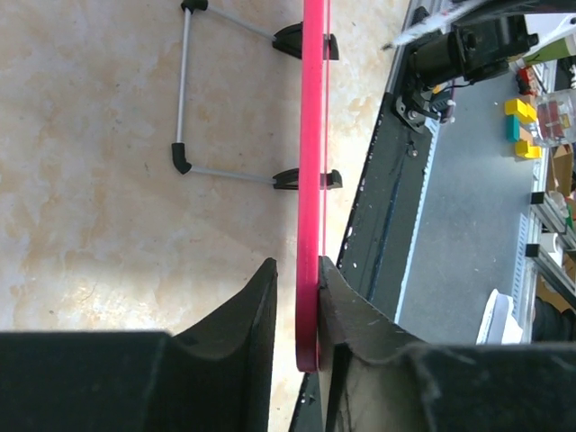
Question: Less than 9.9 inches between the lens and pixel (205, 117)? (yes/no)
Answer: No.

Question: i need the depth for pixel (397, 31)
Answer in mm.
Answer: 552 millimetres.

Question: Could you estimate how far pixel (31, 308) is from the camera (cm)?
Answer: 25.4 centimetres.

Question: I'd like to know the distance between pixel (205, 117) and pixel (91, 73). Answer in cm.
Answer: 9.4 centimetres.

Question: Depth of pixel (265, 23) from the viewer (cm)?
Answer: 39.3 centimetres.

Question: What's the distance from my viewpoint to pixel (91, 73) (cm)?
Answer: 28.7 centimetres.

